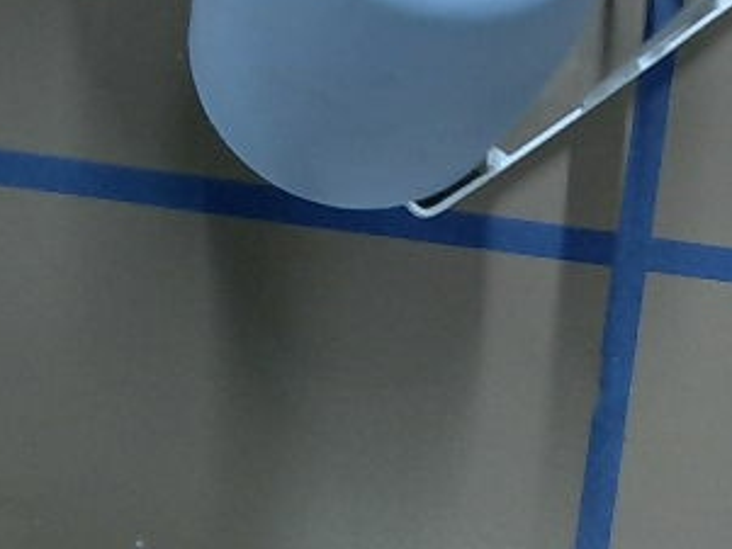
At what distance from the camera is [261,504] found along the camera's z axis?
31.9 cm

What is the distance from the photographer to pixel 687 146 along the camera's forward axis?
0.319 metres

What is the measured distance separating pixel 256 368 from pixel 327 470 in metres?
0.035

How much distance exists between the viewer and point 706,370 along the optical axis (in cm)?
31.8

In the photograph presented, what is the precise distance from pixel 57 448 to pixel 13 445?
0.038 feet

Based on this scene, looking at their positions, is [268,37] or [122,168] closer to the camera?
[268,37]

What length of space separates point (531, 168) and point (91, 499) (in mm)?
153

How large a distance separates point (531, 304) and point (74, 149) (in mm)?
135

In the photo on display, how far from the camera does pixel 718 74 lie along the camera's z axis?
0.319 m

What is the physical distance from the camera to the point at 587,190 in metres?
0.318

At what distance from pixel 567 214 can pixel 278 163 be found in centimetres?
11.4

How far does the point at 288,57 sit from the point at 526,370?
160 mm

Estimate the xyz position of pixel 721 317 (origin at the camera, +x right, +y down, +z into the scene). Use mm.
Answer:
(103, 12, 318)

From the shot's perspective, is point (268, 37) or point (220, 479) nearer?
point (268, 37)

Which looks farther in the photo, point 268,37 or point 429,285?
point 429,285

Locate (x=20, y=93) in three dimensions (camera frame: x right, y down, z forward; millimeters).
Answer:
(-95, -50, 319)

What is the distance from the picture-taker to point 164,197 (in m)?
0.319

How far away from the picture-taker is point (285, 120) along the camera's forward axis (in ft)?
0.680

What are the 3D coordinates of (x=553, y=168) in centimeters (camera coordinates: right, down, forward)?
(5.4, -3.0, 31.9)

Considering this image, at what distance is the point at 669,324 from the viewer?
318mm

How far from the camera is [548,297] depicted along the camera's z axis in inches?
12.53
